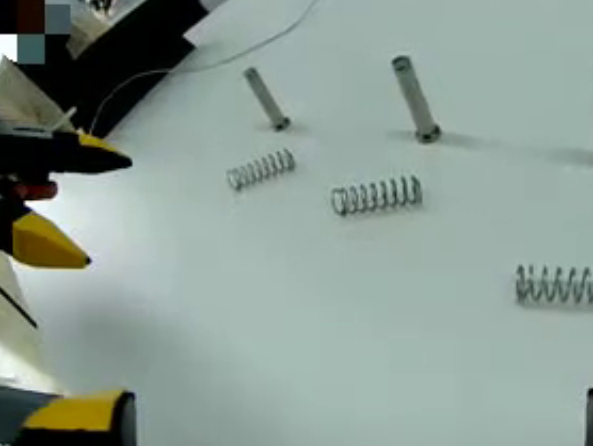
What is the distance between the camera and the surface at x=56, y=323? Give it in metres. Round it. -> 0.34 metres, roughly.
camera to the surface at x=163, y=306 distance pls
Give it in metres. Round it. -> Maybe 0.29 metres.
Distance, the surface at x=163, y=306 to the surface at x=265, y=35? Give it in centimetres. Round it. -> I'd say 42 centimetres.
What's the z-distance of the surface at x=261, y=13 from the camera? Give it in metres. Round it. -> About 0.66 metres from the camera.
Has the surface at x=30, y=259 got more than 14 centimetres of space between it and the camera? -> Yep.
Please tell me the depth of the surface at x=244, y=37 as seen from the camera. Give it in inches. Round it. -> Roughly 24 inches.
